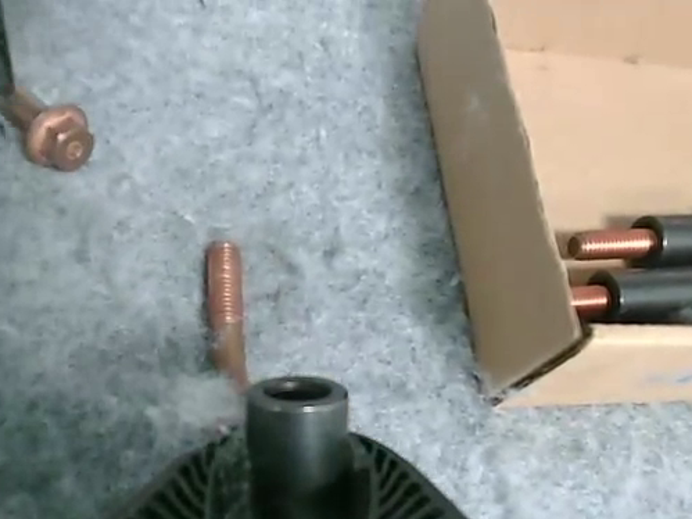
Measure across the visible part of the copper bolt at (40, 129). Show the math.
Real size ≈ 2.5 cm
Edges: (8, 120), (93, 146)
Size in pixels = √((93 - 8)² + (146 - 120)²) = 89 px
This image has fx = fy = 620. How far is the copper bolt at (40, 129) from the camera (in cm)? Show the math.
Distance from the camera = focal length · real size / size in pixels = 620 · 2.5 / 89 = 17.4 cm
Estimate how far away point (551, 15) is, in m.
0.23
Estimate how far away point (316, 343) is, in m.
0.18
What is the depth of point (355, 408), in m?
0.17
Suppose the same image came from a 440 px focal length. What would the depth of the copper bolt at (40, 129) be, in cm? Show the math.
Distance from the camera = focal length · real size / size in pixels = 440 · 2.5 / 89 = 12.4 cm
